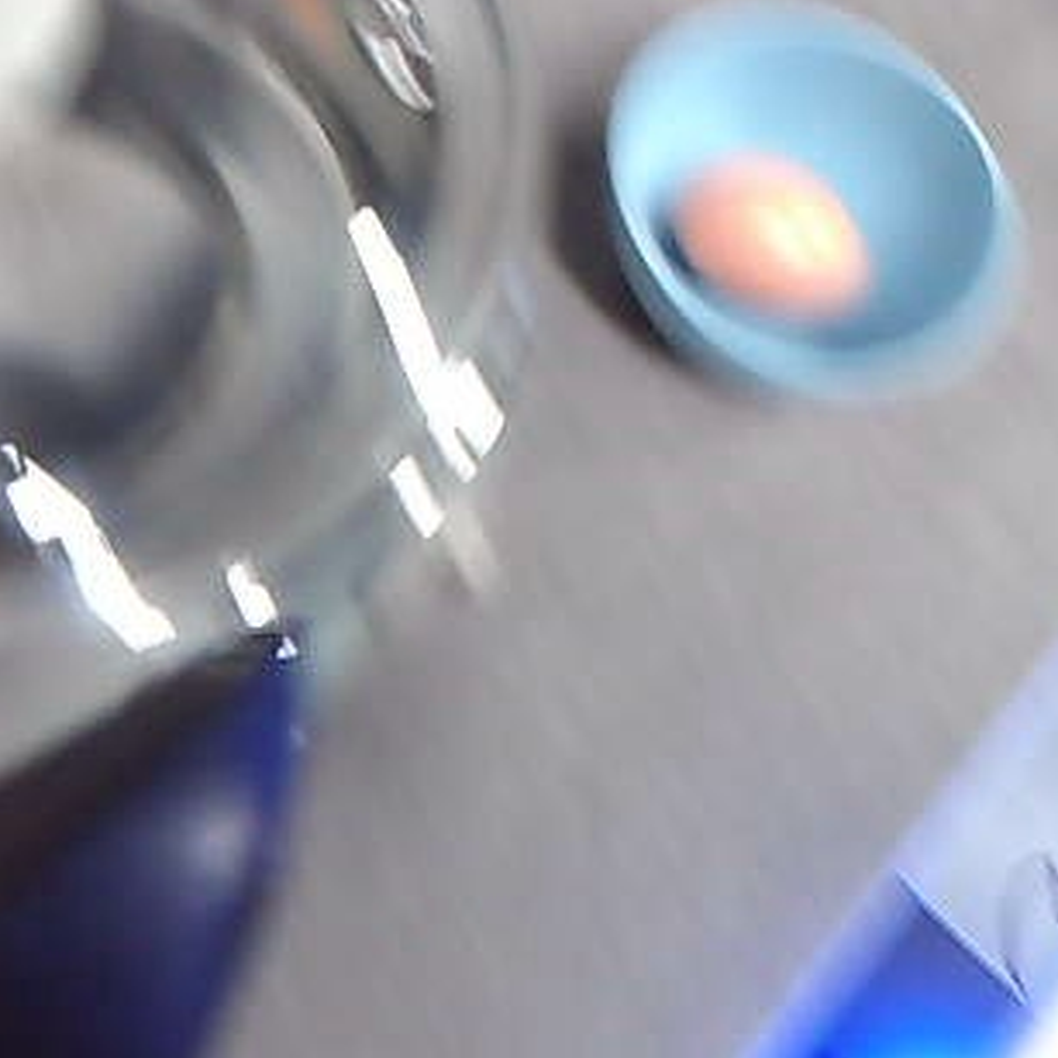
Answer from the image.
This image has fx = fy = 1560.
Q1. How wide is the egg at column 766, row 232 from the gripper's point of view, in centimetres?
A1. 5.9 centimetres

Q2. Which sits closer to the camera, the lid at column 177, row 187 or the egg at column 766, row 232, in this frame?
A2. Looks like the lid.

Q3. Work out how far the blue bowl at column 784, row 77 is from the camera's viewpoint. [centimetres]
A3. Around 47.1 centimetres.

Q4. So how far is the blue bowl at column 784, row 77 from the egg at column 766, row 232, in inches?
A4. Roughly 2.1 inches.

